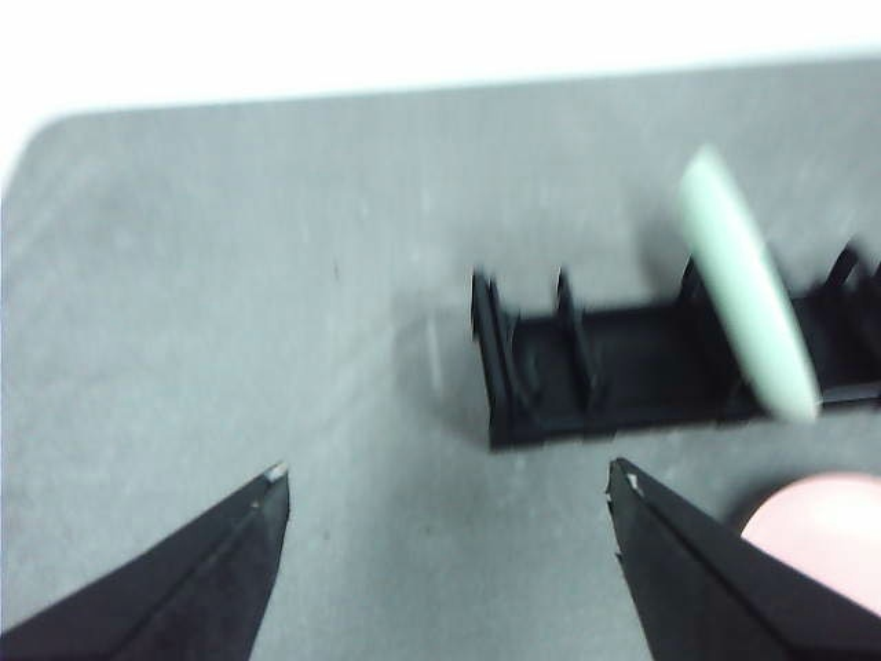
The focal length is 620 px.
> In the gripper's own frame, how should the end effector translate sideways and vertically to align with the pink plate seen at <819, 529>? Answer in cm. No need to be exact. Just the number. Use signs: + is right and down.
+26, +21
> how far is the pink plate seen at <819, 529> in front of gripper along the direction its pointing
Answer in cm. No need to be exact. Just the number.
26
